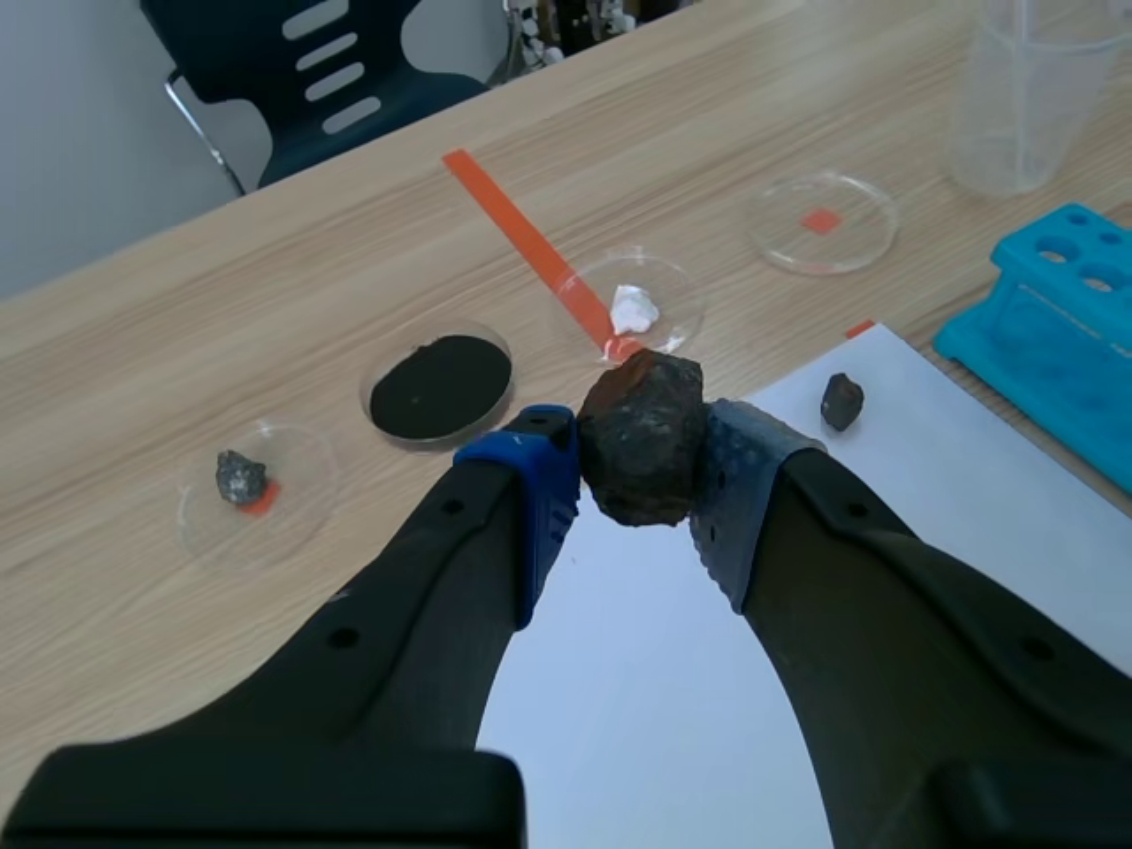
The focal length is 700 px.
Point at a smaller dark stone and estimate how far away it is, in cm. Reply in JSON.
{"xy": [842, 398], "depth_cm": 33.8}
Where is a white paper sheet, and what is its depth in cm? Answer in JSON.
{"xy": [639, 708], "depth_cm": 28.6}
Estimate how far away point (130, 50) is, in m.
0.960
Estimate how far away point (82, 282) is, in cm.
50.6
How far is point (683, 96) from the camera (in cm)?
54.0
